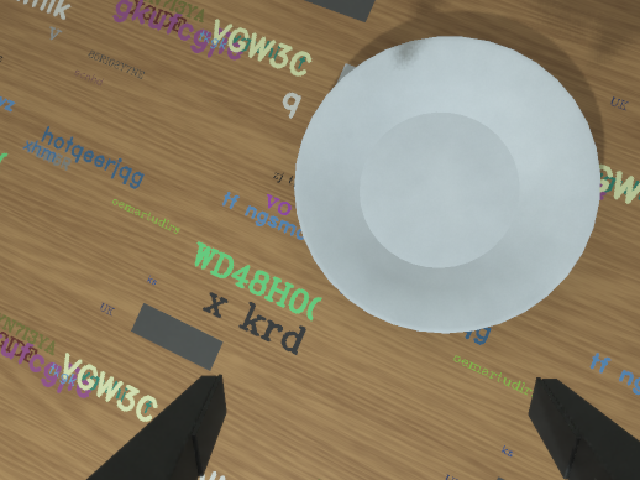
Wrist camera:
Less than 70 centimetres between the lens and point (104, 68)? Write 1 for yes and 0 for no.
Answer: 1
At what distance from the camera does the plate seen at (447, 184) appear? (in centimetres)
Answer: It's roughly 25.1 centimetres from the lens.
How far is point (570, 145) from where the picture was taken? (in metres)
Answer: Roughly 0.227 metres.
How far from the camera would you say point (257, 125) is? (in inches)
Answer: Estimated at 11.1 inches.
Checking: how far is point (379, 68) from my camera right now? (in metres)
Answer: I'd say 0.250 metres.
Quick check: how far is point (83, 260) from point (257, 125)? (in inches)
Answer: About 5.9 inches, straight-line.
